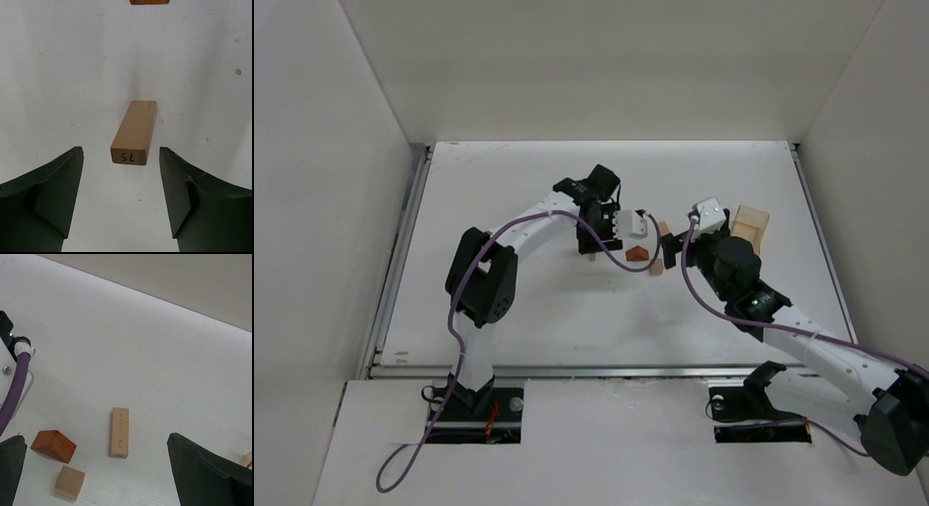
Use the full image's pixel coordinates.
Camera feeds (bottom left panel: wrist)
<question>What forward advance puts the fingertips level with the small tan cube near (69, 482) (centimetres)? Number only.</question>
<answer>4.5</answer>
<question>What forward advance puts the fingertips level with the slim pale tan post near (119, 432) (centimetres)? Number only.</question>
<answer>12.5</answer>
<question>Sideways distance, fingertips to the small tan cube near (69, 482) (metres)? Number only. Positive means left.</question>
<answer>0.037</answer>
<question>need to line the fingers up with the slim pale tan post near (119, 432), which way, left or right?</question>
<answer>right</answer>
